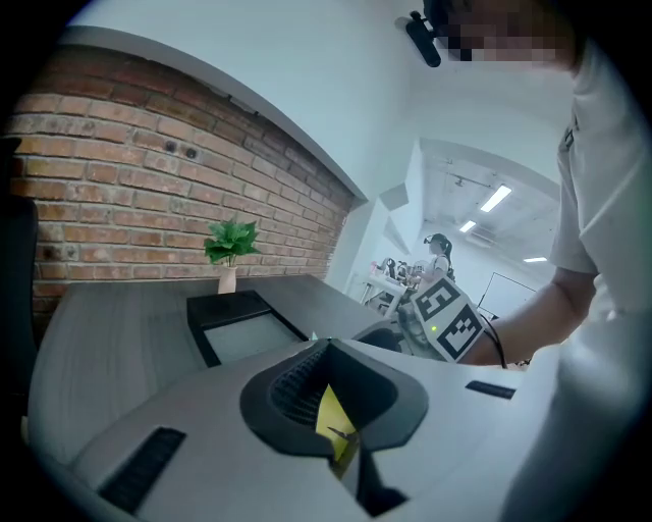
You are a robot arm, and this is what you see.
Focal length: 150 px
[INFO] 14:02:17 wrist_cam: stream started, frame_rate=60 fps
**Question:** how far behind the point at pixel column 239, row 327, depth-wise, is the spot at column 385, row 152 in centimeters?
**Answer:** 70.2 cm

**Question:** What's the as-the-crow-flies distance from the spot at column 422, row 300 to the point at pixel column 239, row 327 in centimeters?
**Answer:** 36.6 cm

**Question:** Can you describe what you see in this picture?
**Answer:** A wide-angle view shows a grey table with a potted green plant and a black-framed object on it, a brick wall behind, and a person in a white shirt on the right with another person in the background.

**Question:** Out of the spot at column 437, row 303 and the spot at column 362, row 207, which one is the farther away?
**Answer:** The spot at column 362, row 207

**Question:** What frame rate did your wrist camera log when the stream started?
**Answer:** The log gives a frame rate of 60 fps.

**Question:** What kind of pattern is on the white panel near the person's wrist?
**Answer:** Black-and-white blocky marker squares

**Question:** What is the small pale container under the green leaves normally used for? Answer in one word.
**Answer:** Planting

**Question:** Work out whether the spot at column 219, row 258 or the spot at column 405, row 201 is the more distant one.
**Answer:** The spot at column 405, row 201

